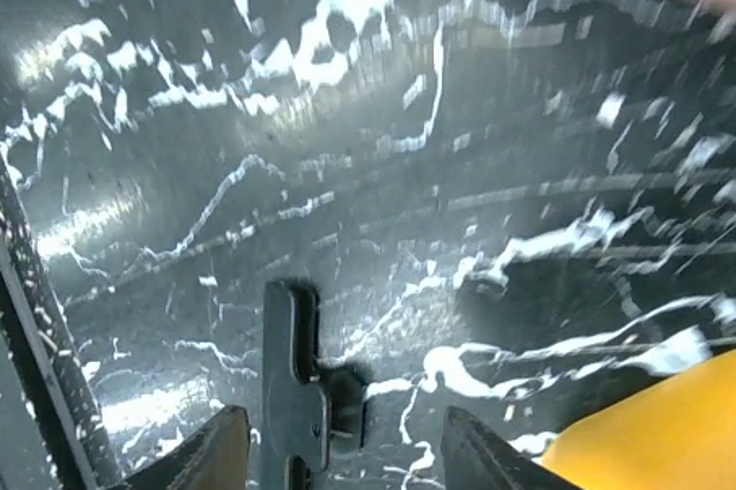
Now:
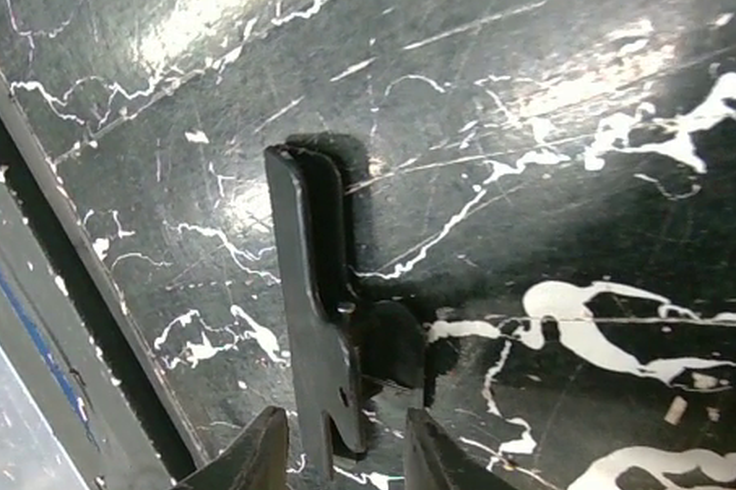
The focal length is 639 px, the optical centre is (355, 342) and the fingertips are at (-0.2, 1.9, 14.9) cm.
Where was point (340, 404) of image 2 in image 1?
[311, 439]
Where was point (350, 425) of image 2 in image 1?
[319, 454]
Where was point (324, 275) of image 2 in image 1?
[300, 357]
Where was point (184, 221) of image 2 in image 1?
[182, 339]
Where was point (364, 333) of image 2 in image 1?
[329, 390]
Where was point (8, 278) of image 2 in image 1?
out of view
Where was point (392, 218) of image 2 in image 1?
[345, 321]
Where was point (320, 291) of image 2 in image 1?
[298, 366]
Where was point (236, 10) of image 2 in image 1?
[254, 206]
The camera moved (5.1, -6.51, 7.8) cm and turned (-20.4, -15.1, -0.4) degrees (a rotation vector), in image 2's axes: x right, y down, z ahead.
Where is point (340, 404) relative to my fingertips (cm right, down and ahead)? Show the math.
Same point in image 1: (311, 439)
Lens distortion: small
With the camera's turn undone = (311, 439) rotated by (20.4, 15.1, 0.4) degrees = (483, 207)
Disparity in y = 207 - 404 = -197 px
Pixels from centre = 207 - 342 = -135 px
Depth = (focal length * move down - pixels from centre * move ahead) / disparity = (639 * (-6.51) - (-135) * 7.8) / (-197) = (-4159.89 - (-1053)) / (-197) = -3106.89 / (-197) = 15.8 cm
Right of the camera = (x - centre x) * depth / focal length = (340 - 355) * 15.8 / 639 = -0.4 cm
Down from the camera = (y - centre y) * depth / focal length = (404 - 342) * 15.8 / 639 = 1.5 cm
From the fingertips = (right, down, depth) - fingertips = (-0.4, 1.5, 15.8) - (-0.2, 1.9, 14.9) = (-0.2, -0.4, 0.9) cm
Would closing now pinch that exact spot? maybe
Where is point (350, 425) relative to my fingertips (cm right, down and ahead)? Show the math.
Same point in image 1: (319, 454)
Lens distortion: small
With the camera's turn undone = (319, 454) rotated by (20.4, 15.1, 0.4) degrees = (491, 223)
Disparity in y = 223 - 425 = -202 px
Pixels from centre = 223 - 342 = -119 px
Depth = (focal length * move down - pixels from centre * move ahead) / disparity = (639 * (-6.51) - (-119) * 7.8) / (-202) = (-4159.89 - (-928.2)) / (-202) = -3231.69 / (-202) = 16.0 cm
Right of the camera = (x - centre x) * depth / focal length = (350 - 355) * 16.0 / 639 = -0.1 cm
Down from the camera = (y - centre y) * depth / focal length = (425 - 342) * 16.0 / 639 = 2.1 cm
From the fingertips = (right, down, depth) - fingertips = (-0.1, 2.1, 16.0) - (-0.2, 1.9, 14.9) = (0.1, 0.2, 1.1) cm
Would closing now pinch that exact spot? maybe
